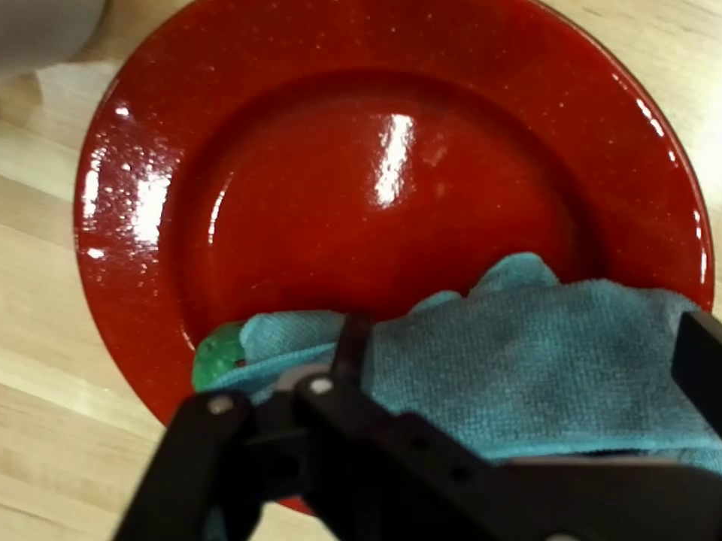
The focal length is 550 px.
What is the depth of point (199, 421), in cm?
10.0
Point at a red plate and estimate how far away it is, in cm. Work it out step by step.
Location: (345, 145)
Edge pixels: (76, 233), (658, 111)
Apparent size = sqrt((658 - 76)^2 + (233 - 111)^2) = 595 px
Actual size ≈ 22.9 cm
Depth = focal length * actual size / apparent size = 550 * 22.9 / 595 = 21.2 cm
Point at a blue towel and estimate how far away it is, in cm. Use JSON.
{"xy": [529, 363], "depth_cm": 18.3}
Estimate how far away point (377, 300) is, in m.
0.247
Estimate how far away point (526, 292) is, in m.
0.200
